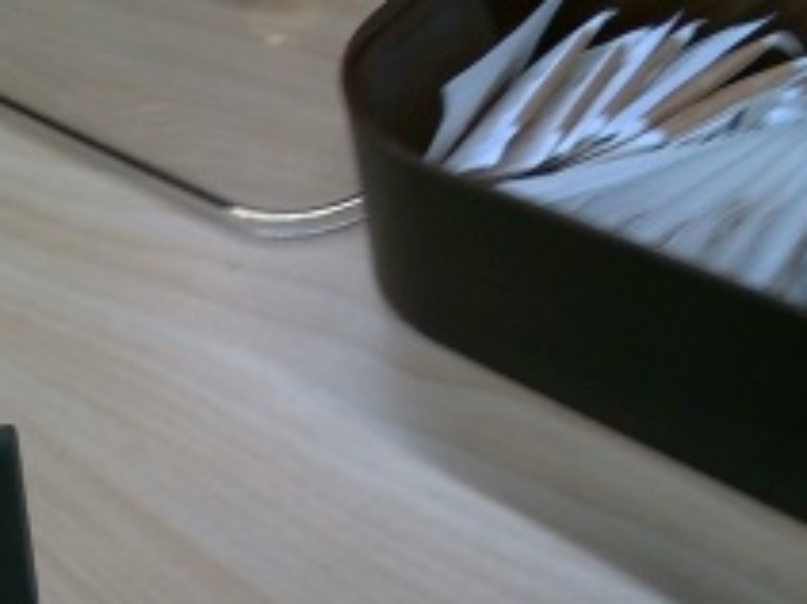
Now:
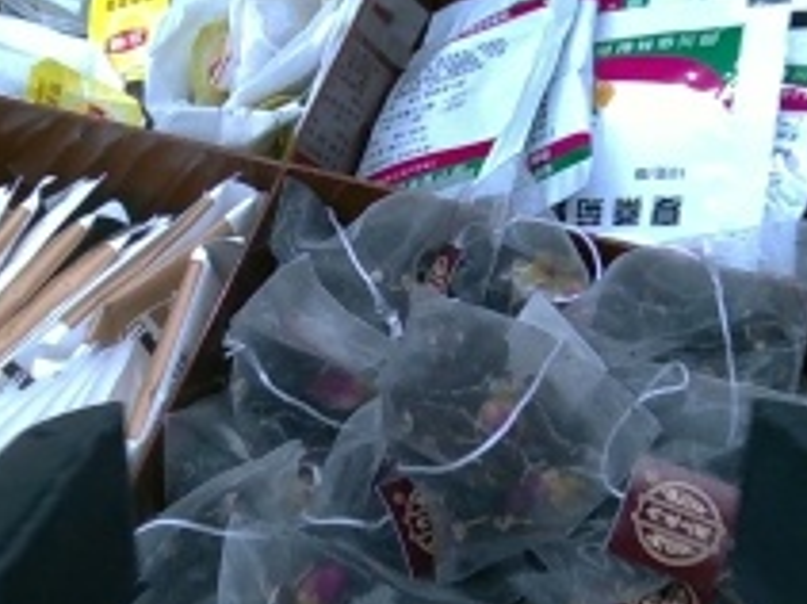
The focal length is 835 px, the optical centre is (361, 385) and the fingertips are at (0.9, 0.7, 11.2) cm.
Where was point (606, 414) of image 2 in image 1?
out of view
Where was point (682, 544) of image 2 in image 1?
out of view
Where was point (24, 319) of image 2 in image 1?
[709, 105]
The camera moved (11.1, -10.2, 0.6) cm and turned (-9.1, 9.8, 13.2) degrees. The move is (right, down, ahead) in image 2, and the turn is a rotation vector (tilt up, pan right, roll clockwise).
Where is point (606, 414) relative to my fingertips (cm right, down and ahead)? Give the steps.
Match in image 1: out of view, so can't triangulate
Estimated depth ≈ 15.6 cm
Right of the camera = (x - centre x) × depth / focal length = (606 - 361) × 15.6 / 835 = 4.6 cm
Down from the camera = (y - centre y) × depth / focal length = (414 - 385) × 15.6 / 835 = 0.5 cm
Offset = (right, down, depth) - fingertips = (4.6, 0.5, 15.6) - (0.9, 0.7, 11.2) = (3.7, -0.2, 4.4) cm
Between the fingers? no
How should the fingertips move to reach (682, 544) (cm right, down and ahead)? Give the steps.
Match in image 1: out of view, so can't triangulate
Estimated depth ≈ 14.6 cm
Right of the camera = (x - centre x) × depth / focal length = (682 - 361) × 14.6 / 835 = 5.6 cm
Down from the camera = (y - centre y) × depth / focal length = (544 - 385) × 14.6 / 835 = 2.8 cm
Offset = (right, down, depth) - fingertips = (5.6, 2.8, 14.6) - (0.9, 0.7, 11.2) = (4.7, 2.1, 3.4) cm
Between the fingers? no
